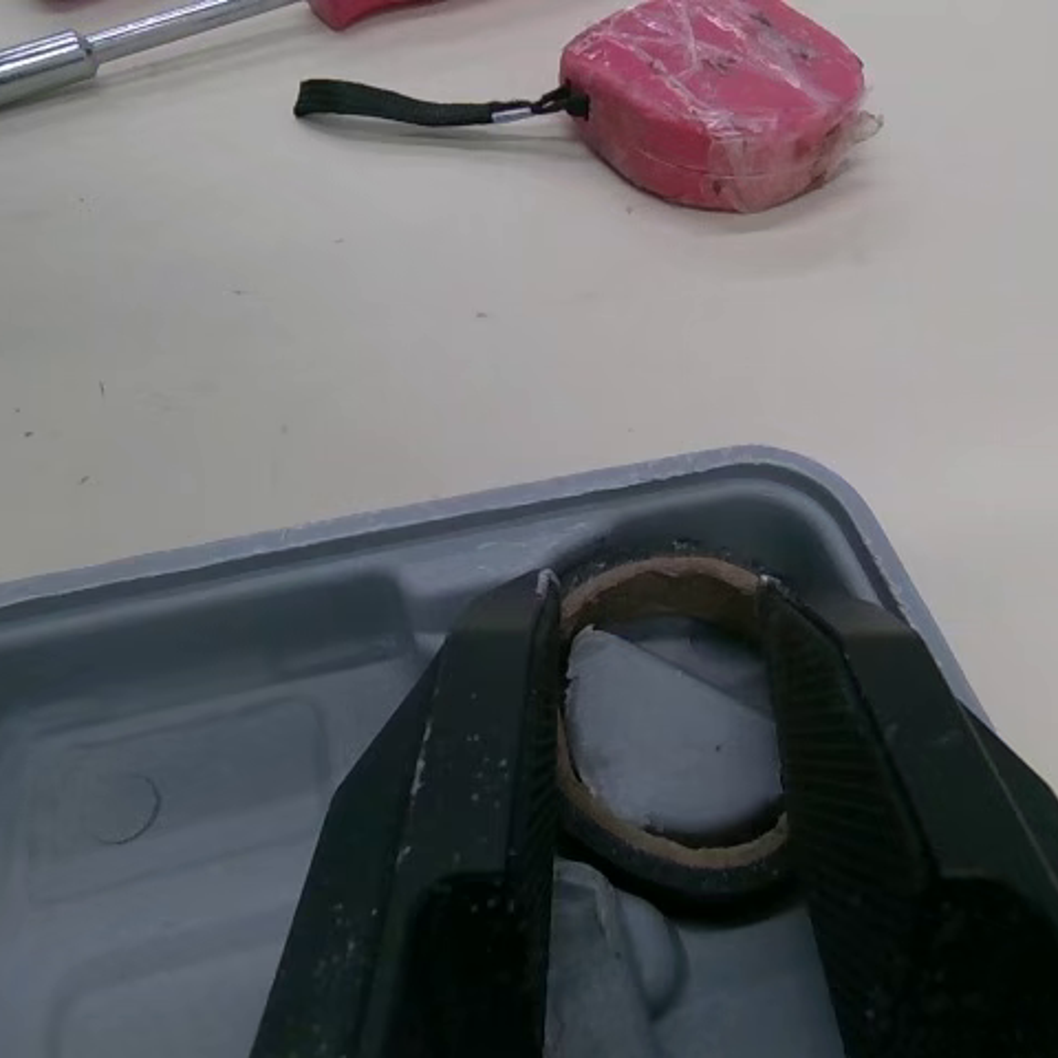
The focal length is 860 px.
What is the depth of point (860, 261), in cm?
16.8
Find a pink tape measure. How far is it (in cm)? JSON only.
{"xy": [721, 104], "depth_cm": 16.5}
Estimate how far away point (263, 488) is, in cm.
12.9
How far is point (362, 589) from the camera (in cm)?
10.3
